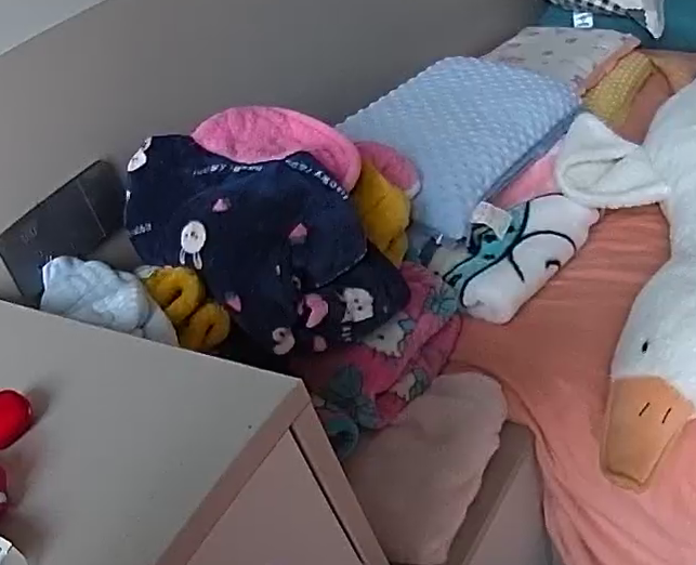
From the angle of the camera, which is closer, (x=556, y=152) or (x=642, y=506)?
(x=642, y=506)

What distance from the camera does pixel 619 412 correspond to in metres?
0.598

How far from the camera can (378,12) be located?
3.830ft

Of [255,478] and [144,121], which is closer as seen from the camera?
[255,478]

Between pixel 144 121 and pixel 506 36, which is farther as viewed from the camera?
pixel 506 36

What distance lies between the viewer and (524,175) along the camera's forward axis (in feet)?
2.947

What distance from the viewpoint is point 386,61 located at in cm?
120.8

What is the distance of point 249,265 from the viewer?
0.615 metres

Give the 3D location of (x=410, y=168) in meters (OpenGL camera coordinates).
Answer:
(0.072, 0.139, -0.797)

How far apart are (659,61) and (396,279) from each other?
1096mm

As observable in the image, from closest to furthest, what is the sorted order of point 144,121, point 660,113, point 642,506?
point 642,506 < point 144,121 < point 660,113

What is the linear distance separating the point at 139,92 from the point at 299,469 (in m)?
0.608

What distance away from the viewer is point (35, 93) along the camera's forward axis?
2.281 ft

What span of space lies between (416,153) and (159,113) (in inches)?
13.52

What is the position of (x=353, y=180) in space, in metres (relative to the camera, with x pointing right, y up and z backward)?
(0.003, 0.103, -0.671)

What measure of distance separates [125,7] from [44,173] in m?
0.230

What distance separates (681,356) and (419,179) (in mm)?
384

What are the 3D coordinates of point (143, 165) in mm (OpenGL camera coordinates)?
(-237, 139, -734)

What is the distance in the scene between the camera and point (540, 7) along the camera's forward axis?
169.9 centimetres

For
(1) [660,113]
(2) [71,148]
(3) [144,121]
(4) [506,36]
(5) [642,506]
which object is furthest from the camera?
(4) [506,36]

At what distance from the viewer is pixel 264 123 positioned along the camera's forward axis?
0.758 meters

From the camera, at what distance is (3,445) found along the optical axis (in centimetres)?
41.3

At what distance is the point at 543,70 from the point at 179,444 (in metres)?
1.133
